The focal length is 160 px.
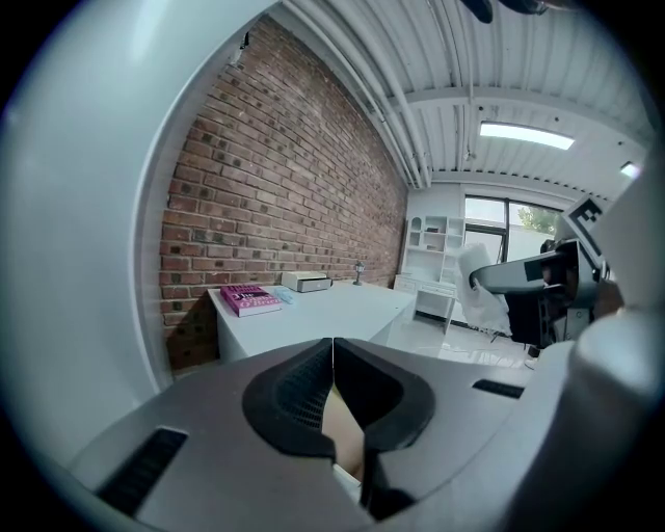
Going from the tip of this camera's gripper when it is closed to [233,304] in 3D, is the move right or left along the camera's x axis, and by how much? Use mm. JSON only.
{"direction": "left", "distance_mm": 325}

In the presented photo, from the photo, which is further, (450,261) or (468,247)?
(450,261)

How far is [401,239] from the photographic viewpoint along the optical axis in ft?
9.557

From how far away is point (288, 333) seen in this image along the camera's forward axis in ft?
1.333

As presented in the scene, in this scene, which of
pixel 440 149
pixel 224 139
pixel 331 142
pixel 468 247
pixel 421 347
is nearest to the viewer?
pixel 468 247

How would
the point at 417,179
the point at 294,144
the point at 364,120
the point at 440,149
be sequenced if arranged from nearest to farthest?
the point at 294,144 → the point at 364,120 → the point at 440,149 → the point at 417,179

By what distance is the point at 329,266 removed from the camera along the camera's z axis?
1255 mm

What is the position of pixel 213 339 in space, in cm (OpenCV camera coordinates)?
(-56.1, 36.2, 61.2)

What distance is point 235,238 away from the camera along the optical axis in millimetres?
650

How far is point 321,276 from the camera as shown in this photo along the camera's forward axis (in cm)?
95.2

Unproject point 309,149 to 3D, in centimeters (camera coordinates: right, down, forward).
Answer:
(-13.6, -73.8, 87.2)

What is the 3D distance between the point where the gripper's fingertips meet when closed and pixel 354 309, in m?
0.612

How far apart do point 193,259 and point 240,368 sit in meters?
0.688

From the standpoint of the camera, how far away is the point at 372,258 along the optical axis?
1.913 m

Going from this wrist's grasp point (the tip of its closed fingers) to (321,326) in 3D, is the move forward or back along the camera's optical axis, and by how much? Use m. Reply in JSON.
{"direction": "forward", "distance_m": 0.372}

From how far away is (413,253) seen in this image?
9.057 feet

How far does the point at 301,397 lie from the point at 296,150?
1.065 metres

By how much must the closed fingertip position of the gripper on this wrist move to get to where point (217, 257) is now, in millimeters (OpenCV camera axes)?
(-498, -84, 490)

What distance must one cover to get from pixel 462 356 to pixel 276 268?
2.218m

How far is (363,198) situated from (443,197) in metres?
2.203

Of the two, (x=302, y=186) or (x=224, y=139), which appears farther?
(x=302, y=186)

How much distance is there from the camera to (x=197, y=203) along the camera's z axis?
493 millimetres

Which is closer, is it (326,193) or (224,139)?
(224,139)

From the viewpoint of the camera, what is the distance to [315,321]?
50.9 centimetres

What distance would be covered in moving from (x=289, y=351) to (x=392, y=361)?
0.057 metres

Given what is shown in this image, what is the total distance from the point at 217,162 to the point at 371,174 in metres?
1.508

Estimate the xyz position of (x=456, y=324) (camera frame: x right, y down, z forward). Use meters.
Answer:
(2.301, 1.108, 2.317)
